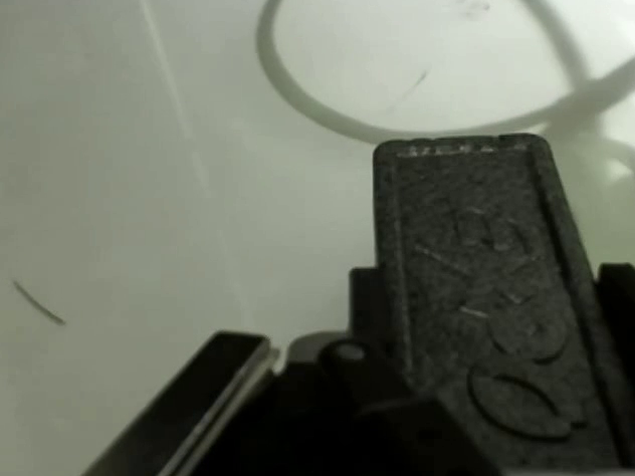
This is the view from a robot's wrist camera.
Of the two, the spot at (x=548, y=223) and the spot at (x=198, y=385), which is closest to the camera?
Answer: the spot at (x=198, y=385)
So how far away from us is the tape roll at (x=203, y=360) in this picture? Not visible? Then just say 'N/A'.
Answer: N/A
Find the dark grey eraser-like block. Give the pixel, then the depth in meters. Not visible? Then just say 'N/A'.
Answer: (x=464, y=199), 0.167 meters
